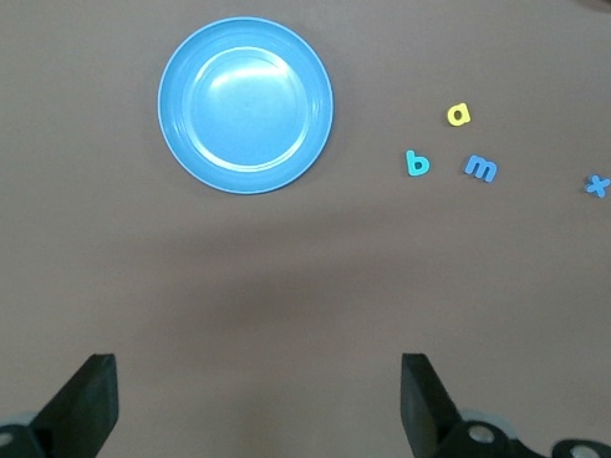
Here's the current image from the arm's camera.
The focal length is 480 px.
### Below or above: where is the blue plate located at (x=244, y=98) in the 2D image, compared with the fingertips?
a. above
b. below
a. above

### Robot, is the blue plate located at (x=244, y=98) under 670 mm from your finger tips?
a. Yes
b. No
a. Yes

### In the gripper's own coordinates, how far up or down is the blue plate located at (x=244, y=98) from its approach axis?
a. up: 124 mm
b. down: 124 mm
a. up: 124 mm

